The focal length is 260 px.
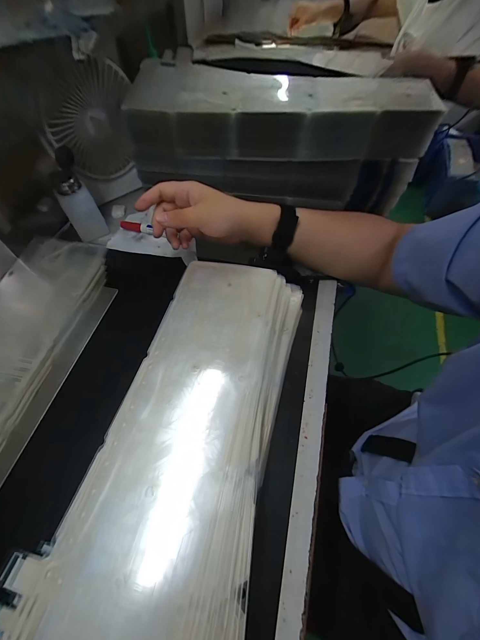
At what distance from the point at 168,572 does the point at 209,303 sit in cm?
27.3

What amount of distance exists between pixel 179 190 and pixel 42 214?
1.215 ft

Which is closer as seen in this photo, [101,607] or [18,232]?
[101,607]

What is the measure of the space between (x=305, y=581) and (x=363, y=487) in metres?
0.199

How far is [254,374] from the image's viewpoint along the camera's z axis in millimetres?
283

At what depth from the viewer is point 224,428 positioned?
246 millimetres

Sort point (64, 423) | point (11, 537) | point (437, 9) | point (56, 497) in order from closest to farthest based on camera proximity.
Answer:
point (11, 537) → point (56, 497) → point (64, 423) → point (437, 9)

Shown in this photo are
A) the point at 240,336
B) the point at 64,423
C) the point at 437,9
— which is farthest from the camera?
the point at 437,9

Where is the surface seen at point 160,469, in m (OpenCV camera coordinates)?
(-0.076, 0.143, 0.225)

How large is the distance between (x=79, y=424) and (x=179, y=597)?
462 mm

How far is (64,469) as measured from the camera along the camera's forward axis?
471mm

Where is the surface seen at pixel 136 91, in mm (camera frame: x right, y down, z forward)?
(-169, -363, 443)

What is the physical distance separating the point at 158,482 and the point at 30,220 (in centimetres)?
57.8

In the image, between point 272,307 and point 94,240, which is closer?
point 272,307

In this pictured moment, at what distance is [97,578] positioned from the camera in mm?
180

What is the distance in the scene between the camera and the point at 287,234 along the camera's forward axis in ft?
1.229

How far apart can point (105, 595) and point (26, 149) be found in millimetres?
773

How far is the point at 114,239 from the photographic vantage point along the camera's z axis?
485 mm

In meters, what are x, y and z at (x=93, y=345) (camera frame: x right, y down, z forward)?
(-0.326, 0.060, 0.549)

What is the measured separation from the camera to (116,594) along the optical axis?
17.3 cm

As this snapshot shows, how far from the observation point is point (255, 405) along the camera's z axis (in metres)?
0.263

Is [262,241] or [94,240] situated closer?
[262,241]

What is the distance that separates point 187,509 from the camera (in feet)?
0.678
